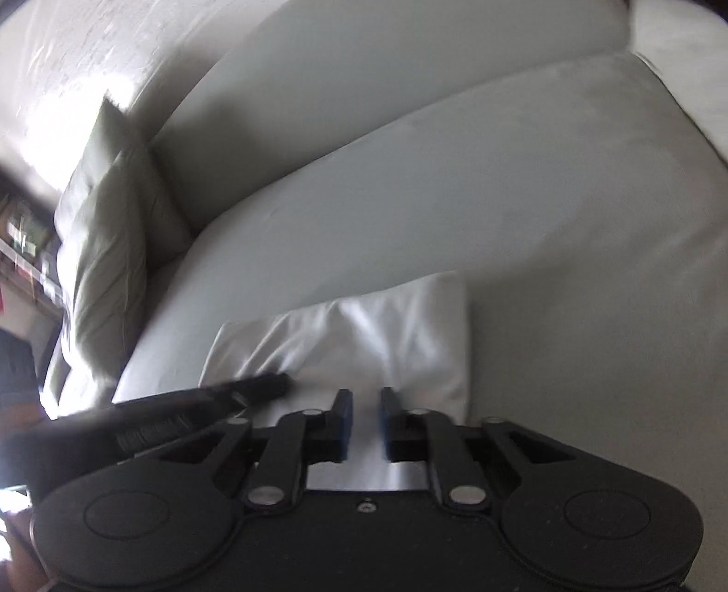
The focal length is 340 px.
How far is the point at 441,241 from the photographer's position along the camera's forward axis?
23.0 cm

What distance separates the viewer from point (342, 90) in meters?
0.415

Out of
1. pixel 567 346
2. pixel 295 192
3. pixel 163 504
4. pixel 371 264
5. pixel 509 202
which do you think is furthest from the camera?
pixel 295 192

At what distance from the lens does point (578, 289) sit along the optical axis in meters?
0.148

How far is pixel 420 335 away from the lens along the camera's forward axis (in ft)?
0.538

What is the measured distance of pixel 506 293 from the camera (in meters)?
0.174

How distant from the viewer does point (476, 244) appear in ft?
0.687

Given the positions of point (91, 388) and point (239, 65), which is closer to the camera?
point (239, 65)

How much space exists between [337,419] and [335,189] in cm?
31.0

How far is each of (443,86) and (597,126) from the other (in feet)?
0.728

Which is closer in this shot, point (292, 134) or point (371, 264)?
point (371, 264)

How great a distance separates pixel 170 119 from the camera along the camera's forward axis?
569mm

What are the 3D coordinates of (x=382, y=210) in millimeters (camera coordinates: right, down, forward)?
(16, -74, 291)

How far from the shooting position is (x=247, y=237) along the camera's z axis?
44.3 centimetres

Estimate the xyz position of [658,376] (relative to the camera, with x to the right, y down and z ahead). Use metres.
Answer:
(0.120, 0.031, 0.098)

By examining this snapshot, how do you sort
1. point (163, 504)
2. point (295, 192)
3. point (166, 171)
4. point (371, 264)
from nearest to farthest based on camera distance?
point (163, 504) → point (371, 264) → point (295, 192) → point (166, 171)

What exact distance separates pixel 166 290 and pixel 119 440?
530 millimetres

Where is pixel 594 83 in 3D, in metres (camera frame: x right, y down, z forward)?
(0.220, -0.210, 0.229)

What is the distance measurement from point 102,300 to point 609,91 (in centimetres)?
81.6

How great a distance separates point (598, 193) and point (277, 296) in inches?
10.70

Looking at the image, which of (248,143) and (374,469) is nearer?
(374,469)

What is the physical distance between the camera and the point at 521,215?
0.661 feet

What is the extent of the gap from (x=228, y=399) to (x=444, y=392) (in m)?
0.116
